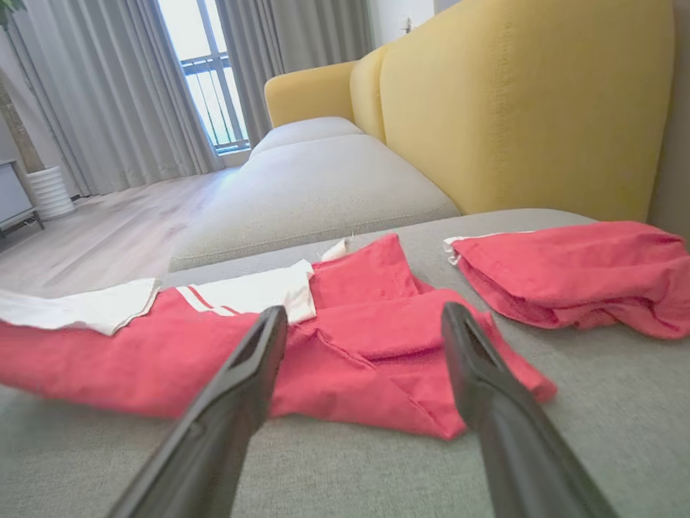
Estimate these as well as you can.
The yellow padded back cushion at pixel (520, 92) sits 0.56 meters from the camera.
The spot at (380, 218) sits 0.67 meters from the camera.
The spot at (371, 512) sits 0.18 meters from the camera.
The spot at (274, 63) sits 3.47 meters from the camera.
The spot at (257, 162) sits 1.31 meters from the camera.
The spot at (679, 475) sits 0.17 meters from the camera.
